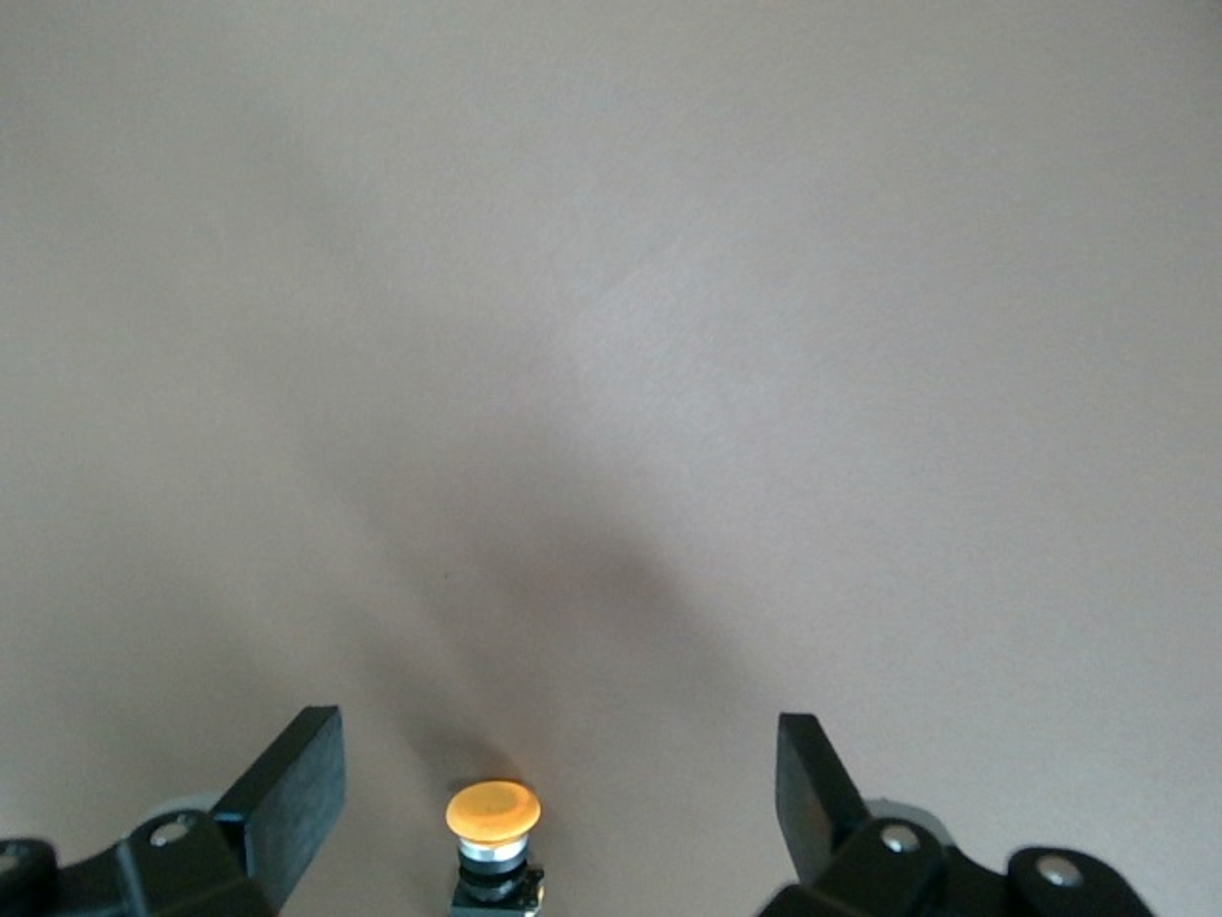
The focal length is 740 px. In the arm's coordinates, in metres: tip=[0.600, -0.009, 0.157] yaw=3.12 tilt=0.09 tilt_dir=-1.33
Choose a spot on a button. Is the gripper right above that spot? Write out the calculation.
Button: at (495, 812)
Spot straight below the gripper: (595, 589)
Gap right in the picture ~ -0.041 m
Gap up in the picture ~ -0.087 m
Picture right, in the arm's axes = (cos(yaw), sin(yaw)) = (cos(3.12), sin(3.12)) = (-1.000, 0.022)
Picture up, in the arm's axes = (-sin(yaw), cos(yaw)) = (-0.022, -1.000)
Move = gap right * picture right + gap up * picture up = -0.041 * (-1.000, 0.022) + (-0.087) * (-0.022, -1.000) = (0.043, 0.086) m
Goal = tip + move = (0.600, -0.009) + (0.043, 0.086) = (0.643, 0.077) m
Distance to move = sqrt(0.043**2 + 0.086**2) = 0.096 m
Lined up (within 0.02 m)? 0.096 >= 0.02, so no
